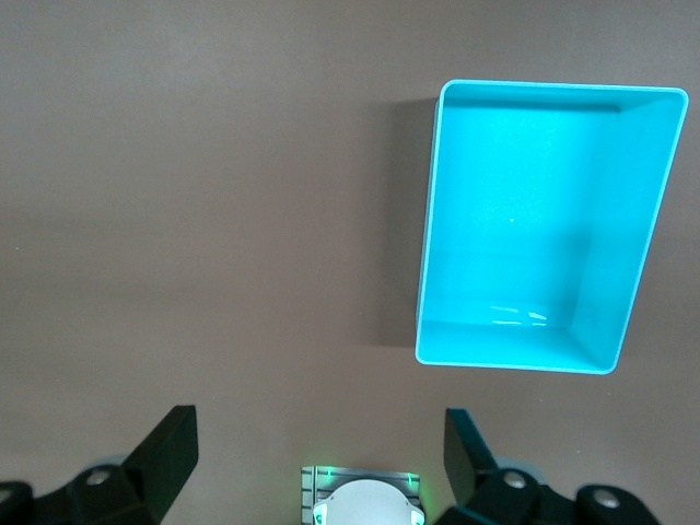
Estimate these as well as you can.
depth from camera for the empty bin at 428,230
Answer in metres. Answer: 0.470 m
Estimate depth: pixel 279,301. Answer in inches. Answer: 24.0 in
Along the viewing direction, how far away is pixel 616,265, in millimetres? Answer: 494 mm
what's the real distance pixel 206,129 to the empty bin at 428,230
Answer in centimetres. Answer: 31.0 cm
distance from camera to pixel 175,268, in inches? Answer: 23.6 in
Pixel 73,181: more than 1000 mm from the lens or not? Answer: no
